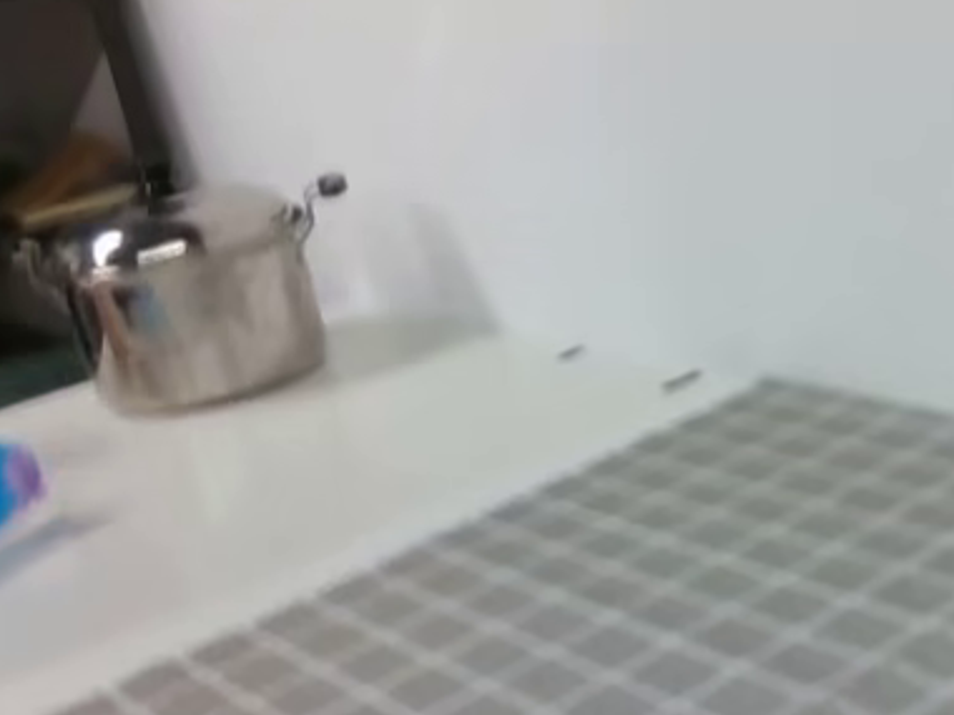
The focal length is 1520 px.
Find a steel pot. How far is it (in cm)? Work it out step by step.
Pixel: (189, 289)
Edge pixels: (179, 194), (230, 398)
Apparent size = sqrt((230 - 179)^2 + (398 - 194)^2) = 210 px
Real size ≈ 17.0 cm
Distance from the camera = focal length * real size / apparent size = 1520 * 17.0 / 210 = 123.0 cm
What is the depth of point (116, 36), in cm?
163.2
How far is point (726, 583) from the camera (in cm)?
78.8
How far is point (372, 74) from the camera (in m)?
1.318
